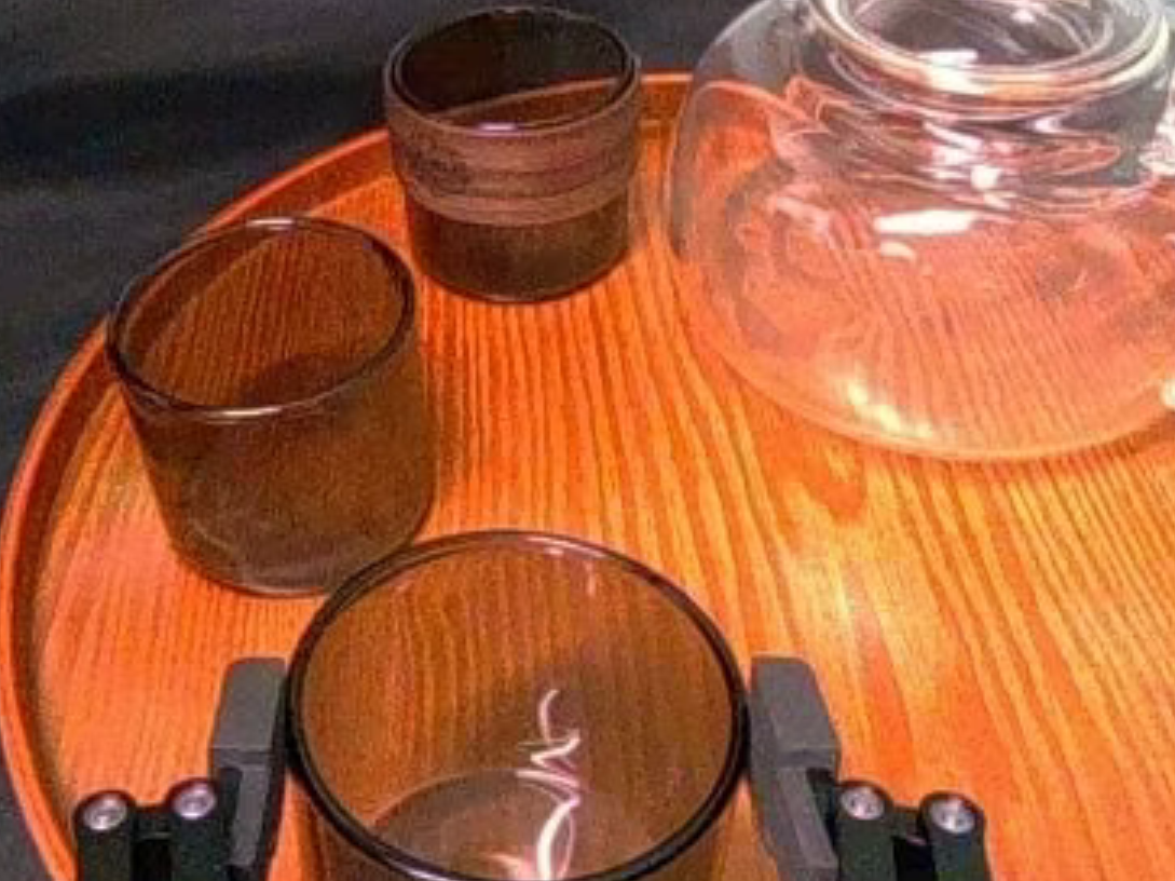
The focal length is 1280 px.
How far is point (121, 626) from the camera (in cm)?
28.4
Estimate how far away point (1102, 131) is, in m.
0.264
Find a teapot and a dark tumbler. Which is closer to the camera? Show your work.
Teapot: at (979, 186), depth ≈ 26.9 cm
Dark tumbler: at (260, 351), depth ≈ 32.3 cm
Comparison: 26.9 < 32.3
Closer to the camera: teapot
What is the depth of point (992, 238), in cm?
26.9
